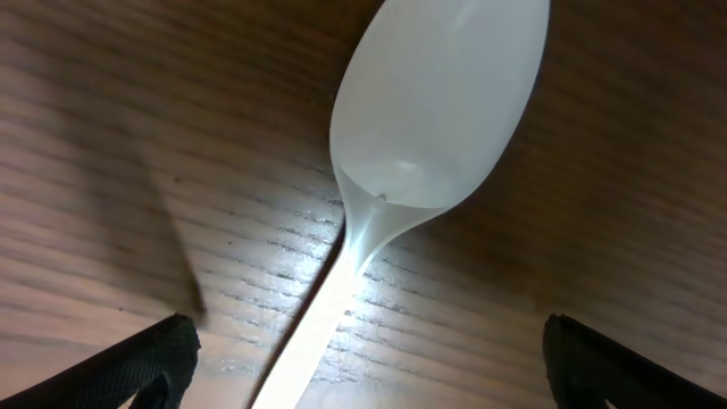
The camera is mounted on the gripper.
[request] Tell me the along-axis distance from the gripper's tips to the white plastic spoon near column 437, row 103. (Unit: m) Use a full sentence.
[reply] Measured along the approach axis, the fingertips are short of the white plastic spoon near column 437, row 103 by 0.010 metres.
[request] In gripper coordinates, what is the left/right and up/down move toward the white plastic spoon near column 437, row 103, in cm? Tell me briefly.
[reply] Move the gripper 1.6 centimetres right and 5.7 centimetres up.
